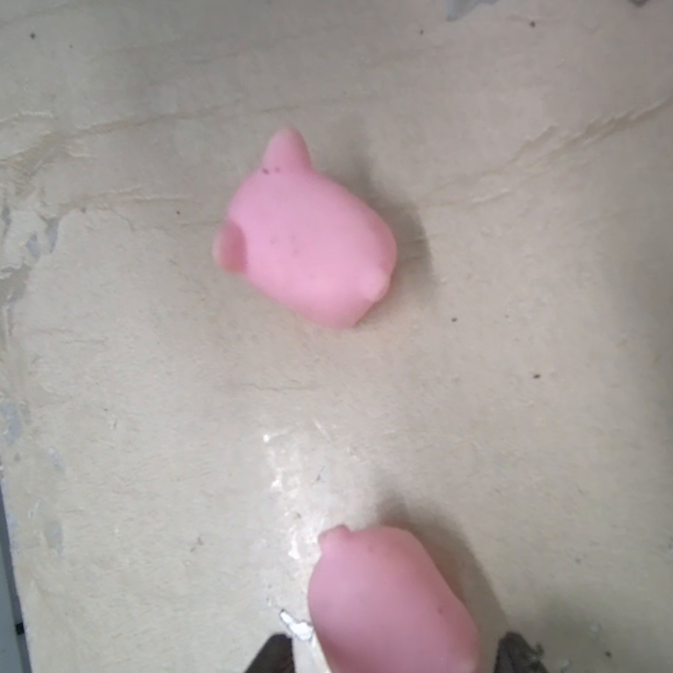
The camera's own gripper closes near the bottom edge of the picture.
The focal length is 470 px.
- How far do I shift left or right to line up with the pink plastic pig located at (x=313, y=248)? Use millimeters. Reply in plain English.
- To line the gripper up with the pink plastic pig located at (x=313, y=248), it needs to move 17 millimeters to the left.
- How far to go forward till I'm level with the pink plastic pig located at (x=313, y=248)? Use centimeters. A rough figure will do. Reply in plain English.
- Moving straight along its axis, the tool tip reaches the level of the pink plastic pig located at (x=313, y=248) after 4 centimeters.
